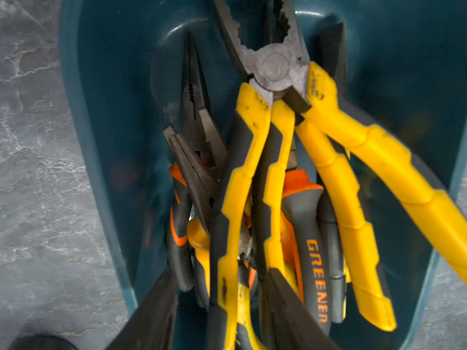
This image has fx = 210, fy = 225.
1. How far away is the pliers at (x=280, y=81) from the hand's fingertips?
About 0.087 meters straight-line.
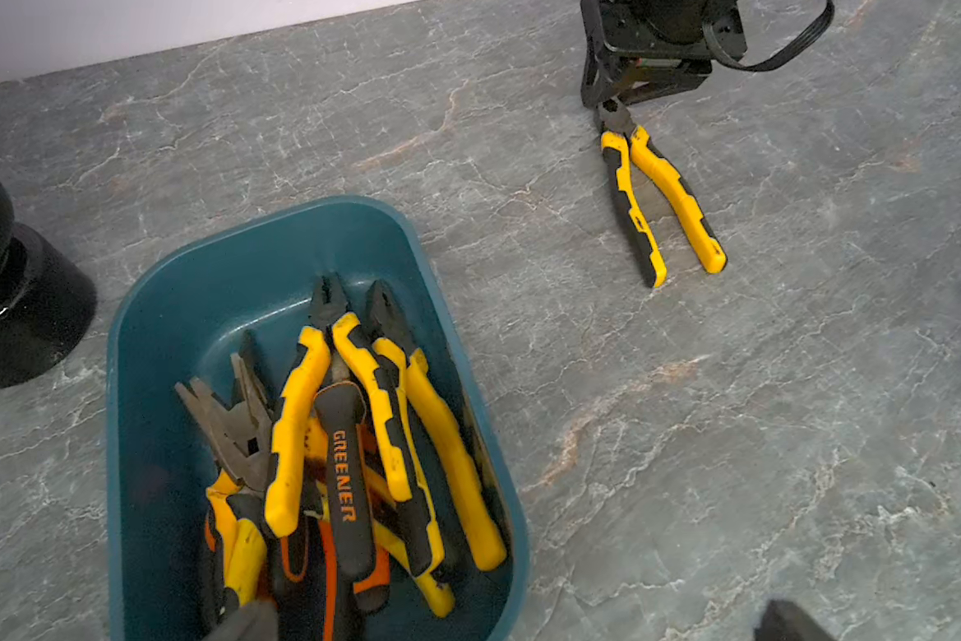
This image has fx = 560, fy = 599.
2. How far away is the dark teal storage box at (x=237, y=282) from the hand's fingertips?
About 0.295 meters straight-line.
